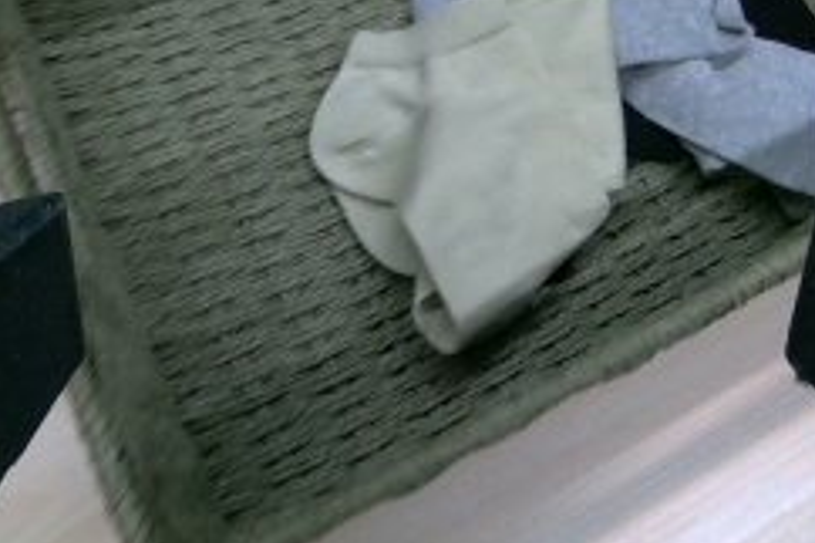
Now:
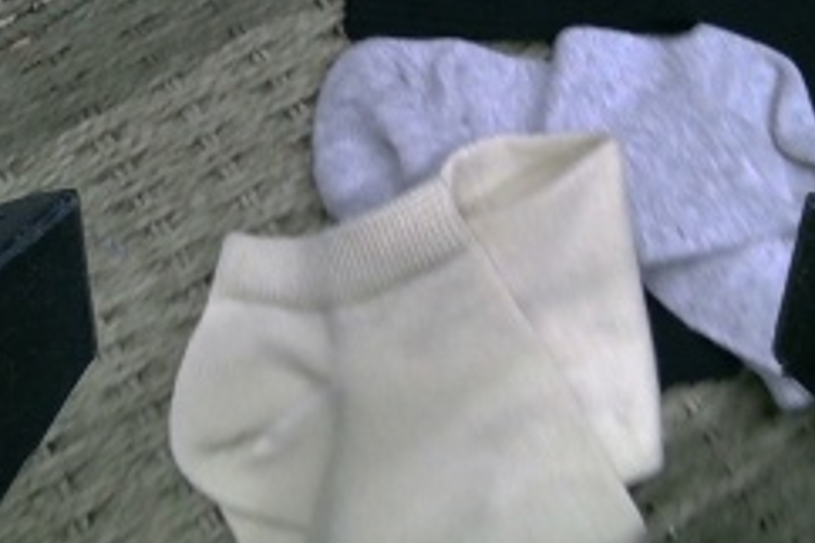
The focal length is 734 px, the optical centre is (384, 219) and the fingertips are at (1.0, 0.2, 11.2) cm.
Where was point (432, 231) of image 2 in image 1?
[493, 13]
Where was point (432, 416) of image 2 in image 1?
[483, 114]
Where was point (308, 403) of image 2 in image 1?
[402, 124]
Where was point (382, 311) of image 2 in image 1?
[456, 61]
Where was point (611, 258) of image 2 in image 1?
[598, 48]
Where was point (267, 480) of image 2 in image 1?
[371, 173]
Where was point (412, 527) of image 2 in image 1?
[467, 167]
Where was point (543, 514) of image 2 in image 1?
[546, 181]
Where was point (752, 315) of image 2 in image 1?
[688, 107]
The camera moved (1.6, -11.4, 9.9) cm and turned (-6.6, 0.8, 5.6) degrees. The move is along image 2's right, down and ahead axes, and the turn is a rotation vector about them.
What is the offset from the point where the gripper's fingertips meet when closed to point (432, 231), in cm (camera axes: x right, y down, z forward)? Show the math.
Same point in image 1: (493, 13)
Lens distortion: small
Corrected for the turn = (493, 13) rotated by (6.6, -0.8, -5.6) degrees = (461, -91)
Parallax in y = -91 - 231 = -322 px
Pixels from centre = -91 - 219 = -310 px
Depth = (focal length · move down - pixels from centre · move ahead) / parallax = (734 · (-11.4) - (-310) · 9.9) / (-322) = (-8367.6 - (-3069)) / (-322) = -5298.6 / (-322) = 16.5 cm
Right of the camera = (x - centre x) · depth / focal length = (432 - 384) · 16.5 / 734 = 1.1 cm
Down from the camera = (y - centre y) · depth / focal length = (231 - 219) · 16.5 / 734 = 0.3 cm
From the fingertips = (right, down, depth) - fingertips = (1.1, 0.3, 16.5) - (1.0, 0.2, 11.2) = (0.1, 0.1, 5.3) cm
Would the fingertips close on that exact spot? no
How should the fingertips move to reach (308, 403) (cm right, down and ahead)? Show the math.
Same point in image 1: (402, 124)
Lens distortion: small
Corrected for the turn = (402, 124) rotated by (6.6, -0.8, -5.6) degrees = (378, 36)
Parallax in y = 36 - 403 = -367 px
Pixels from centre = 36 - 219 = -183 px
Depth = (focal length · move down - pixels from centre · move ahead) / parallax = (734 · (-11.4) - (-183) · 9.9) / (-367) = (-8367.6 - (-1811.7)) / (-367) = -6555.9 / (-367) = 17.9 cm
Right of the camera = (x - centre x) · depth / focal length = (308 - 384) · 17.9 / 734 = -1.9 cm
Down from the camera = (y - centre y) · depth / focal length = (403 - 219) · 17.9 / 734 = 4.5 cm
From the fingertips = (right, down, depth) - fingertips = (-1.9, 4.5, 17.9) - (1.0, 0.2, 11.2) = (-2.9, 4.3, 6.7) cm
Would the fingertips close on that exact spot? no
